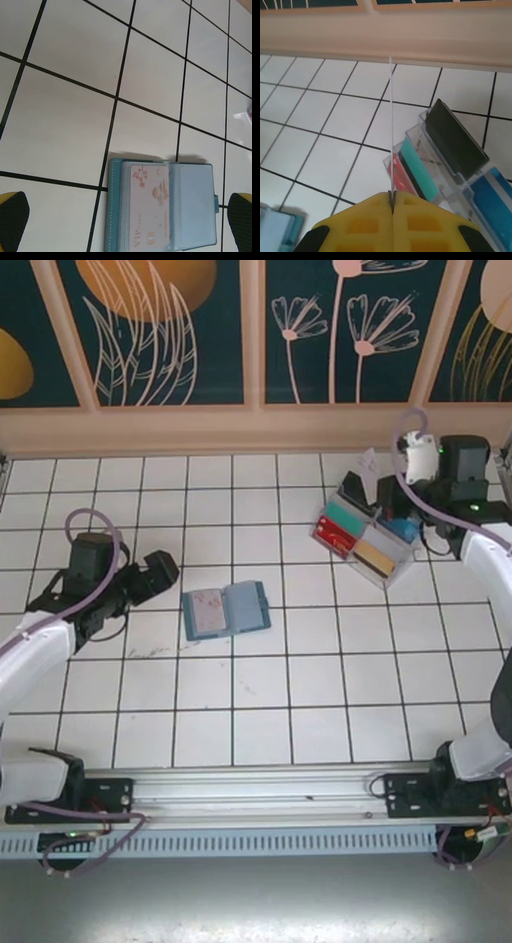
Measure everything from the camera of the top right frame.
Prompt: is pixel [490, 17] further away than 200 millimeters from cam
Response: Yep

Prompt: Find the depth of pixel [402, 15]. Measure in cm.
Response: ~38.4 centimeters

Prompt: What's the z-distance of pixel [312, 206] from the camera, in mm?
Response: ~346 millimeters

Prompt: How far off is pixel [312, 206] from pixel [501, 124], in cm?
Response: ~33.8 centimeters

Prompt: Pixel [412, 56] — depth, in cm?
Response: ~45.0 centimeters

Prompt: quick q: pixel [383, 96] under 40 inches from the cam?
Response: Yep

